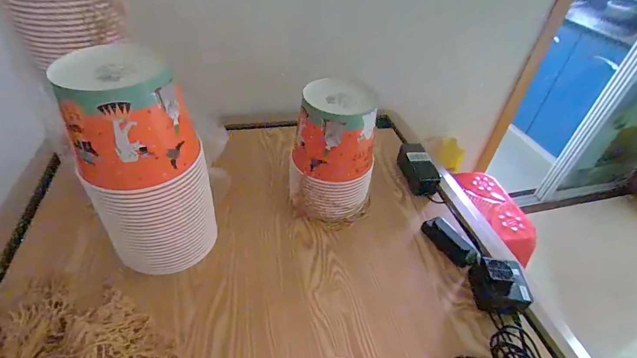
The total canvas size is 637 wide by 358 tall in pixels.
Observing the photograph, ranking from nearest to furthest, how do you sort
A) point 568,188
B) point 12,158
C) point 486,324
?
point 486,324, point 12,158, point 568,188

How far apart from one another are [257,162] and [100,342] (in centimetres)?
45.7

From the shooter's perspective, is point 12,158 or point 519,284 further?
point 12,158

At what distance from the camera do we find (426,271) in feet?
1.994

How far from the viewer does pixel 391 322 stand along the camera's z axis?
1.752ft

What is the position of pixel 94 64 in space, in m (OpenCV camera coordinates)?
(-0.268, -0.136, 0.410)

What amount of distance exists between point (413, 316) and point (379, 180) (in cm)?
31.3

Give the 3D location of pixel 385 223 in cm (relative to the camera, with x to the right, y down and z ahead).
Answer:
(13.1, 8.8, 67.4)

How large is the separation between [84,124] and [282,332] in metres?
0.377

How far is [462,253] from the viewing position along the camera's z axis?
621 millimetres

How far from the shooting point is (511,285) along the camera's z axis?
0.546 m

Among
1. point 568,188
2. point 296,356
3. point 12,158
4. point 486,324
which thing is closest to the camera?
point 296,356

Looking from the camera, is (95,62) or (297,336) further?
(297,336)

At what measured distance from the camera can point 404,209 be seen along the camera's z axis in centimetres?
71.5

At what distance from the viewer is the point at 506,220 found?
0.968m

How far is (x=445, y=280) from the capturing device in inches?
23.69

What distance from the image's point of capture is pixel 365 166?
63.6 centimetres

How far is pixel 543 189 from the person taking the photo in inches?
75.56

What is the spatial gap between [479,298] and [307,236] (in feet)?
1.007

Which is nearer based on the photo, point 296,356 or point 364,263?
point 296,356

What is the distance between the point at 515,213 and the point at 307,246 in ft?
2.217

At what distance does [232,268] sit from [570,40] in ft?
7.630

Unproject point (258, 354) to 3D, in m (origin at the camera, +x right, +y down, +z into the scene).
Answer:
(-0.084, 0.247, 0.482)
